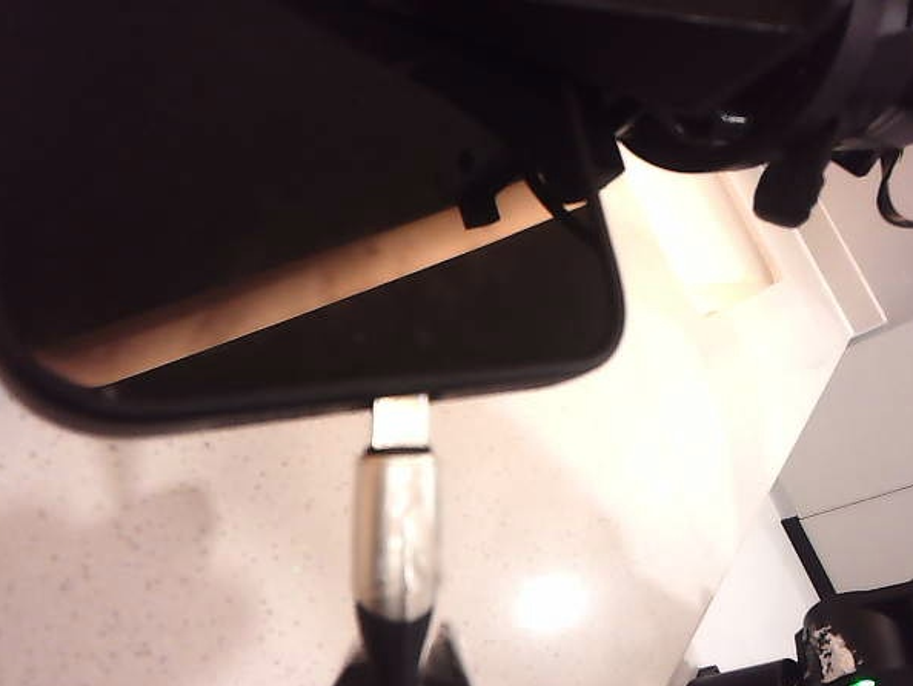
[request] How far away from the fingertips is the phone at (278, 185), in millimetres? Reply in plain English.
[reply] 62 millimeters.
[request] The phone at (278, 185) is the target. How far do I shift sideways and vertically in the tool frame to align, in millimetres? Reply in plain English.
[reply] Move the gripper 13 millimeters left and 59 millimeters up.
